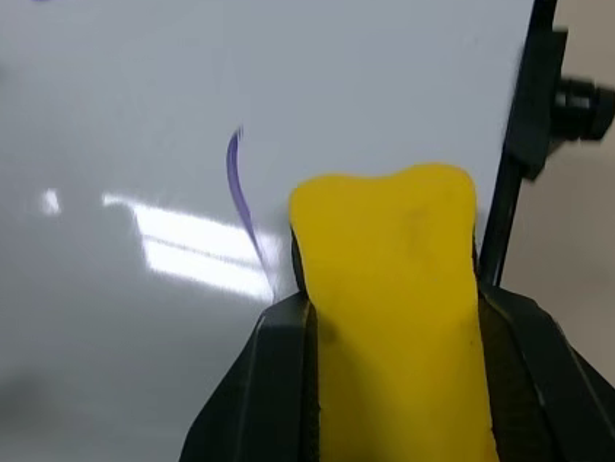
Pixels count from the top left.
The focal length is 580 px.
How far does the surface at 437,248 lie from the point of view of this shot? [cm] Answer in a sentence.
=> The camera's distance to the surface at 437,248 comes out to 10.0 cm.
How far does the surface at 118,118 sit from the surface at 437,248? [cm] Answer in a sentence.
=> The segment joining the surface at 437,248 and the surface at 118,118 has a length of 8.0 cm.
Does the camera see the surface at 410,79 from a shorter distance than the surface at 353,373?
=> No.
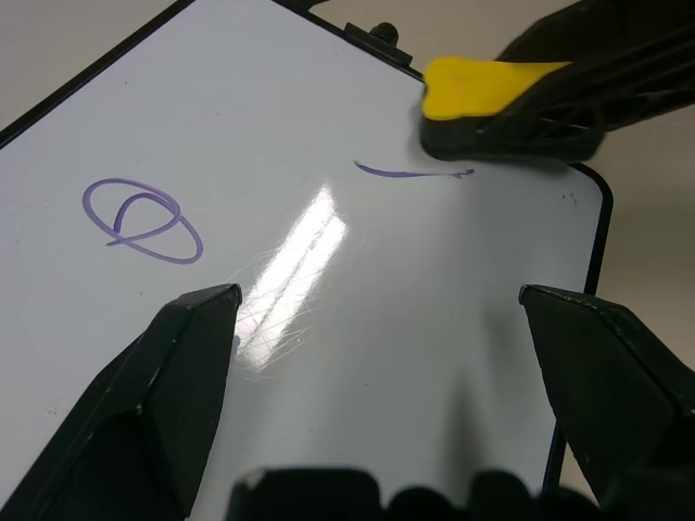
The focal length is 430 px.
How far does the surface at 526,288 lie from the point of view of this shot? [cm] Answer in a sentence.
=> The camera's distance to the surface at 526,288 comes out to 10.4 cm.
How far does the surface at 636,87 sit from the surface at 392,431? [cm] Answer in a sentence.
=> The segment joining the surface at 392,431 and the surface at 636,87 has a length of 12.4 cm.
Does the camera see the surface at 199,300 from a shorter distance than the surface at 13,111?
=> Yes.
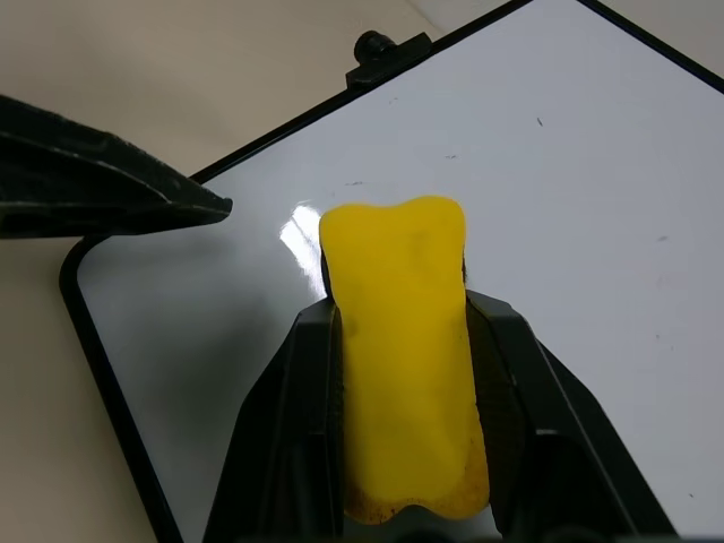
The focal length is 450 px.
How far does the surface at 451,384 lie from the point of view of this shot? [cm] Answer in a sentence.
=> The camera's distance to the surface at 451,384 comes out to 8.5 cm.
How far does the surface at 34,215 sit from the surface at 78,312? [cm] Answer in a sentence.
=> The segment joining the surface at 78,312 and the surface at 34,215 has a length of 4.6 cm.
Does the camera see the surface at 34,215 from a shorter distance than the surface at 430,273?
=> Yes.
